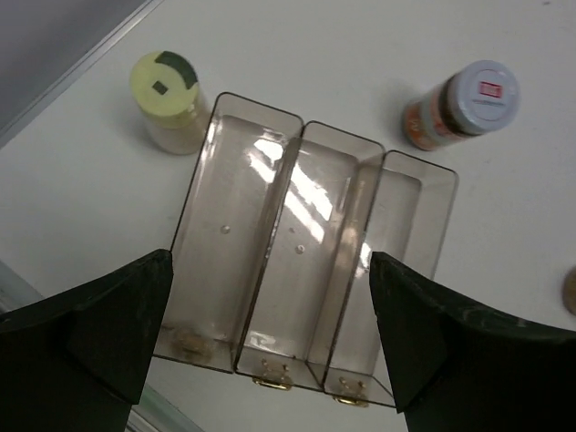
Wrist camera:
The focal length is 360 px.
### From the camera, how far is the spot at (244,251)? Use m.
about 0.361 m

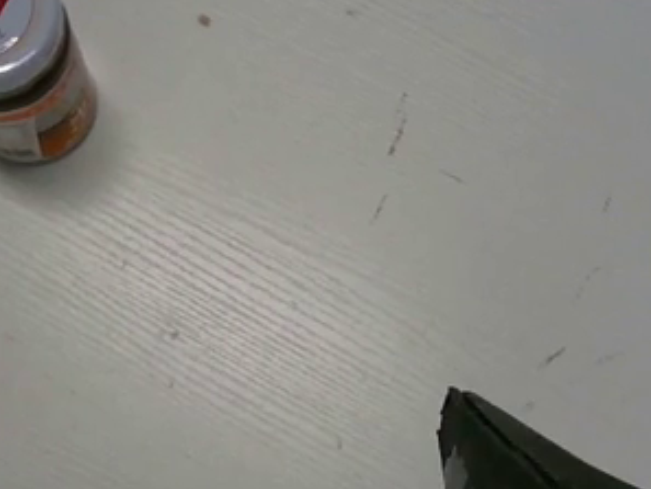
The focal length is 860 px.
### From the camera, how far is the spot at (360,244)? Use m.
about 0.413 m

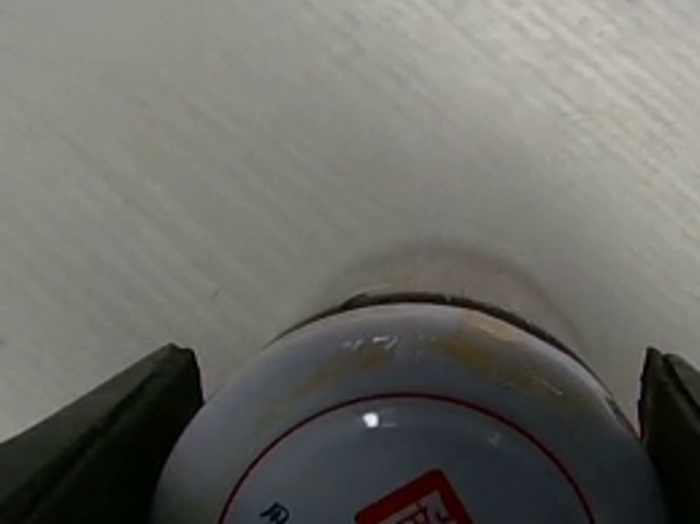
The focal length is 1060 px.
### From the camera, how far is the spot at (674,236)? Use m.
about 0.202 m

